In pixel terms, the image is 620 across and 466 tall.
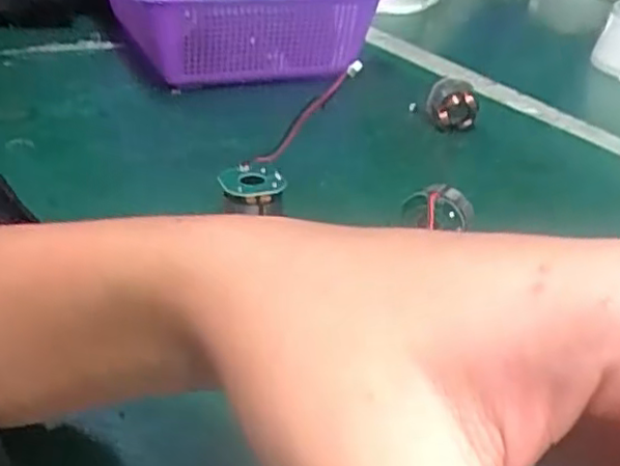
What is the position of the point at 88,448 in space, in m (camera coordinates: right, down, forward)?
(-0.068, 0.066, 0.213)

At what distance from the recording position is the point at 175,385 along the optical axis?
15.8cm

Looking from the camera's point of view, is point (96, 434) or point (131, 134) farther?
point (131, 134)

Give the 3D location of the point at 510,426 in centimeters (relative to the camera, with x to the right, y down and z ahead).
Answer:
(2.7, 2.6, 9.6)

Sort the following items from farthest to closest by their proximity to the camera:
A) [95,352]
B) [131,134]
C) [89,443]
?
1. [131,134]
2. [89,443]
3. [95,352]

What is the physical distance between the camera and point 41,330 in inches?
6.25

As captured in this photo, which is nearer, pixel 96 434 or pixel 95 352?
pixel 95 352

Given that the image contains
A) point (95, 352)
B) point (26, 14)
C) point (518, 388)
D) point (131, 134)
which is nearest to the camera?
point (518, 388)

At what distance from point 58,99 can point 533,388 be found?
0.452 metres

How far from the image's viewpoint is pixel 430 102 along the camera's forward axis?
1.501 ft

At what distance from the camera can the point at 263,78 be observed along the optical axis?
1.766 ft

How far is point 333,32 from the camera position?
533mm

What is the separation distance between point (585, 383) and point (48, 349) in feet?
0.387

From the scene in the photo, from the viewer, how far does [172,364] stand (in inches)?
5.87

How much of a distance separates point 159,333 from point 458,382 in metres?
0.068

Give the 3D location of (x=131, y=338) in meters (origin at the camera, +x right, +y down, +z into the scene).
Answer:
(-0.038, 0.022, 0.148)

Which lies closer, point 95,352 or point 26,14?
point 95,352

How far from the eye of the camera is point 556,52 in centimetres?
111.1

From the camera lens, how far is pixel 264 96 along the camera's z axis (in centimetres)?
53.9

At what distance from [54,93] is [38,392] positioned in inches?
14.25

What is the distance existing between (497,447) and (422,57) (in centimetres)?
54.8

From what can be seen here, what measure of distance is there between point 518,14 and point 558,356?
1084 millimetres

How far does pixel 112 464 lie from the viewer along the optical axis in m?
0.210
